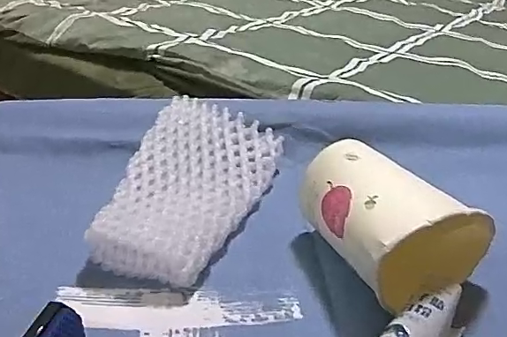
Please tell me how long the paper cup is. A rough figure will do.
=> 10 cm
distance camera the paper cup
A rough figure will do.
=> 23 cm
